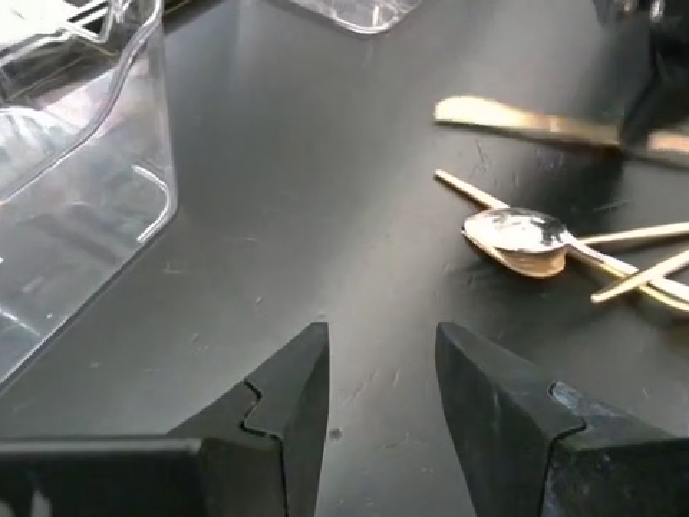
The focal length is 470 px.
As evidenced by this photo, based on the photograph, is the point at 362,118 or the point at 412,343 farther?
the point at 362,118

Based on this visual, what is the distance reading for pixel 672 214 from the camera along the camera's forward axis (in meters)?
0.30

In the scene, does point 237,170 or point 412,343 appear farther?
point 237,170

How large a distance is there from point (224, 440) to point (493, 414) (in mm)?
52

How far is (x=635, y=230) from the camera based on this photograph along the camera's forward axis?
0.921 feet

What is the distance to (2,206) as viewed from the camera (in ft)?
0.79

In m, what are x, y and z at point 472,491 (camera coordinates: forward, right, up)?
(0.086, 0.024, -0.044)

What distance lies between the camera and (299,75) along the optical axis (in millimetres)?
341

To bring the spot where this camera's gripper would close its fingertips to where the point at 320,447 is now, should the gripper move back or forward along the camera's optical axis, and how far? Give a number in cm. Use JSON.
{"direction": "back", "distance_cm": 1.9}

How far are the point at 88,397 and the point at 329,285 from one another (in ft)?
0.39

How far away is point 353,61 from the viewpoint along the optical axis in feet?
1.18

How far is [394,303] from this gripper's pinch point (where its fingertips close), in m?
0.13

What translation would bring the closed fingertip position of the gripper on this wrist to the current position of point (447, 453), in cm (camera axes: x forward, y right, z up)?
(8.7, 3.4, -6.3)

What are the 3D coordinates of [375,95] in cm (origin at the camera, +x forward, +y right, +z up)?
(33.6, 2.2, 11.8)

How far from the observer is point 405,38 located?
38.6cm

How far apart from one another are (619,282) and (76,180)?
12.01 inches

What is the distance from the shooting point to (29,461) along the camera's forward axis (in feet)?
0.11

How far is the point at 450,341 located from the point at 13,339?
0.659 ft

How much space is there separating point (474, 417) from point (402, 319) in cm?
14.9

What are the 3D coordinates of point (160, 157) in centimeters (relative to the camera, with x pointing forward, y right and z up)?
(27.6, -11.0, 6.0)

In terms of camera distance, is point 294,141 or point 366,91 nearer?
point 294,141

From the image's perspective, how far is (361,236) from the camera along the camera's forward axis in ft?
0.85

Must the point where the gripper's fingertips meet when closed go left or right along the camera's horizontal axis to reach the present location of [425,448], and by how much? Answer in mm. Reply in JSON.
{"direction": "right", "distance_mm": 25}

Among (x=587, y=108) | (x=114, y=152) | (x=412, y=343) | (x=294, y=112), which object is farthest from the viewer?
(x=587, y=108)

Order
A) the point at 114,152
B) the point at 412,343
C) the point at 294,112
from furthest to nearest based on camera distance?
the point at 294,112 > the point at 114,152 > the point at 412,343

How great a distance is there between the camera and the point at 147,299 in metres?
0.22

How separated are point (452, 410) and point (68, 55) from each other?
0.35 m
